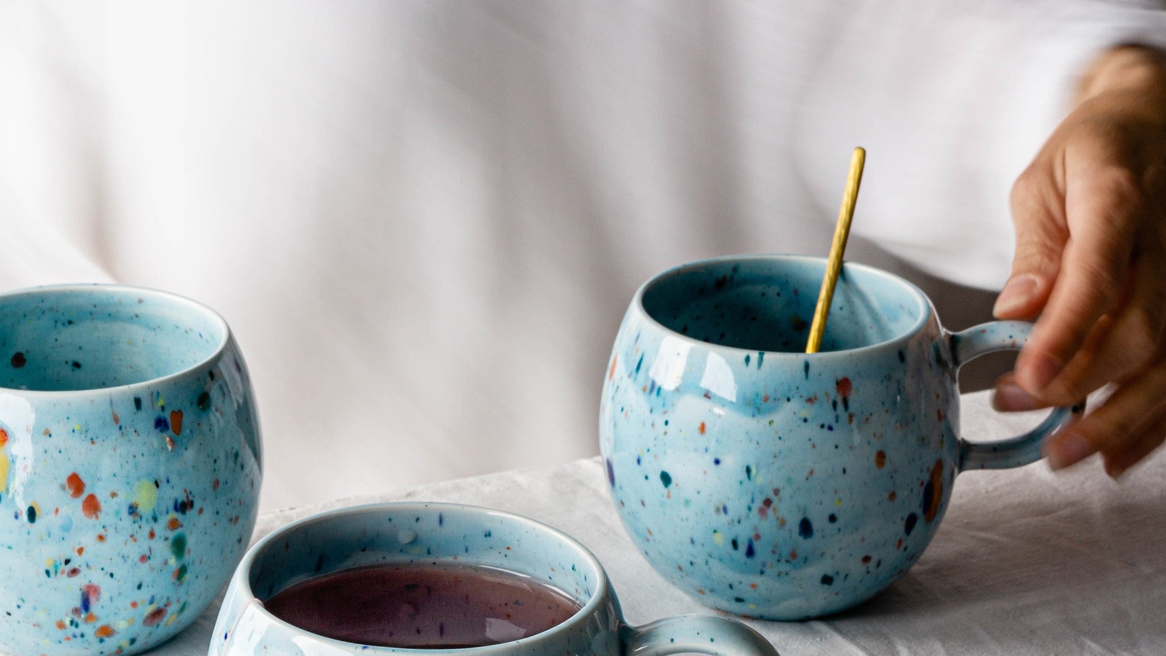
| foreground pick, the gold stirring stick @ column 837, row 252 vs the mug rim @ column 439, row 507 | mug rim |
